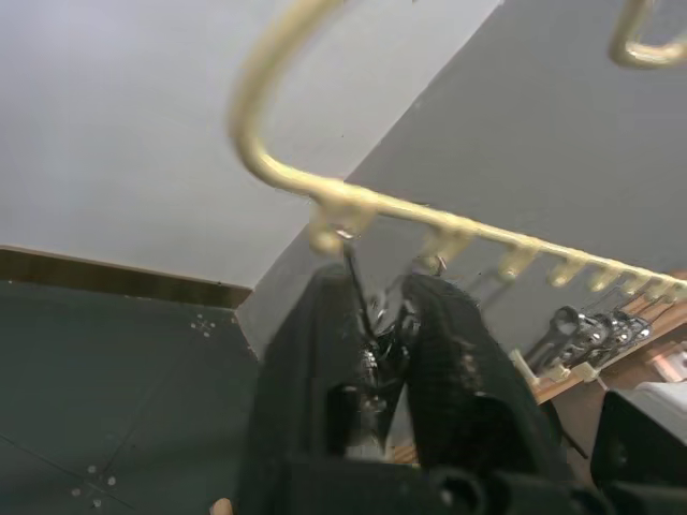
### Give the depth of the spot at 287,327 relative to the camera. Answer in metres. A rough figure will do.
0.07 metres

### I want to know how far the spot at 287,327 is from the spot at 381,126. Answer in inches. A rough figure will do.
38 inches

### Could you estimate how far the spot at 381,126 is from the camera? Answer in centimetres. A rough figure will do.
98 centimetres

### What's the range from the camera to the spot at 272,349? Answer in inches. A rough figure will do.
3 inches

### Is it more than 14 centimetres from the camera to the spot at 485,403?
No

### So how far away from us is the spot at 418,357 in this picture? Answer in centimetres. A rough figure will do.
8 centimetres

